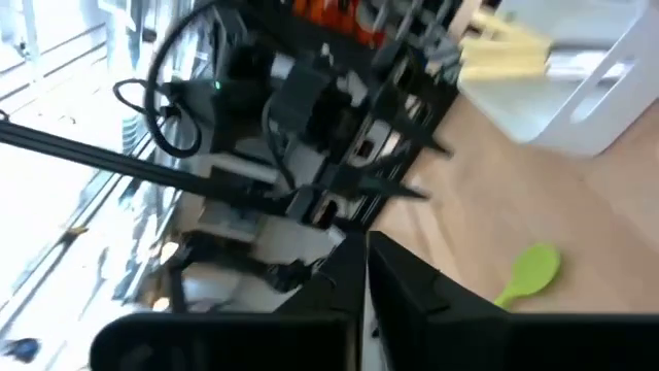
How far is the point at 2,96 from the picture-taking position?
2828 mm

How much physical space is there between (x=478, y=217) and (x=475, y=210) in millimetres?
14

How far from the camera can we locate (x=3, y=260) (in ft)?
9.873

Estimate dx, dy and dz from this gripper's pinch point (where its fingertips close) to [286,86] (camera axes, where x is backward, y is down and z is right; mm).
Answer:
(-143, -97, -44)

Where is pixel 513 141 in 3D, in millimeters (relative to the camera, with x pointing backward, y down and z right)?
(-438, -63, 240)

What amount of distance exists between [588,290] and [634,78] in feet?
0.606

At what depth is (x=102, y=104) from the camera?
3662mm

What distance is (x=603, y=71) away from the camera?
26.8 cm

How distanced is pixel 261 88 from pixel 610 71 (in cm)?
29.4

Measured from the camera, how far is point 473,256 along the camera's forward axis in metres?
0.452

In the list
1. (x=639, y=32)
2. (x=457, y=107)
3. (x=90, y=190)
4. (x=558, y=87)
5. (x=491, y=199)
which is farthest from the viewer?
(x=90, y=190)

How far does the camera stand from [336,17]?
2305 millimetres

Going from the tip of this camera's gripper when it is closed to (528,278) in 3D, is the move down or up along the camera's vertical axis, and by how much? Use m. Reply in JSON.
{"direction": "down", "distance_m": 0.074}

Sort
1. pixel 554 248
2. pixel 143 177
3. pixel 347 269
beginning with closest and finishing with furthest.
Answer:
pixel 347 269, pixel 554 248, pixel 143 177

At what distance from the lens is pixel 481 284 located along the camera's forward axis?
0.421 meters

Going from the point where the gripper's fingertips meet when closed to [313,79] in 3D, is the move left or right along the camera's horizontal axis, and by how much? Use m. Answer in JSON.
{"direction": "left", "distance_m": 0.024}

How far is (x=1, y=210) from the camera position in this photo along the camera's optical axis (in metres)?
2.894

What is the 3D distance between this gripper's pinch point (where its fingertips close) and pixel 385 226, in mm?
639

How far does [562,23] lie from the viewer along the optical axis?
1.188 ft

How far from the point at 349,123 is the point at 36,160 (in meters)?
3.915

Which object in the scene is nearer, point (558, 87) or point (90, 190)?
point (558, 87)

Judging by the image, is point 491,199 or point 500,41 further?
point 491,199

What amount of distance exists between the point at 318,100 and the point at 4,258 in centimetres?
409.9

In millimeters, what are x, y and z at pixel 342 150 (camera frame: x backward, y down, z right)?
(-294, -34, 10)

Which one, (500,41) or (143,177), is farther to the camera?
(143,177)

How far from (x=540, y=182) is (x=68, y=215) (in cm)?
434.9

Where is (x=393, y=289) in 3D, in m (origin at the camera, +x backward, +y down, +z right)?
(-0.075, 0.022, 0.014)
